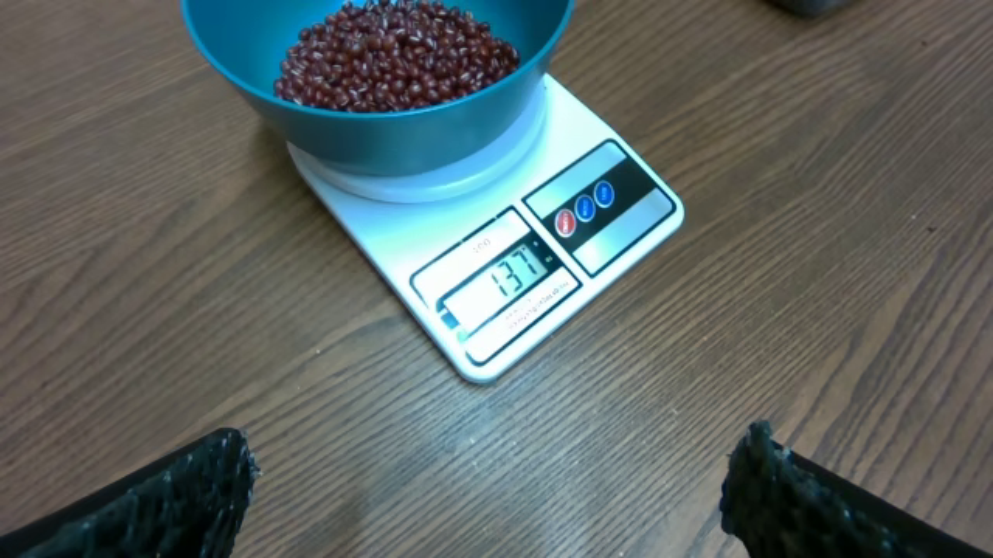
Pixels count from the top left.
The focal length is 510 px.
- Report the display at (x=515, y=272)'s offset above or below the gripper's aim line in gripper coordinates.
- Down: 3.4 centimeters.
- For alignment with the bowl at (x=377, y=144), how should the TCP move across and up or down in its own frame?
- Left: 4.7 centimeters / up: 3.3 centimeters.
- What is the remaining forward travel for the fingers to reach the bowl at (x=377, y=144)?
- About 13.2 centimeters.
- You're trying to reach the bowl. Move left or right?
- Left.
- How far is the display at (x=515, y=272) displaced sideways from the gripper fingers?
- Right: 0.9 centimeters.
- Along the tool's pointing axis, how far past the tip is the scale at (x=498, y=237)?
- About 16.7 centimeters.
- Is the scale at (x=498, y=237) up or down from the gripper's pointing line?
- Down.
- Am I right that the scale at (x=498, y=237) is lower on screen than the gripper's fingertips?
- No.
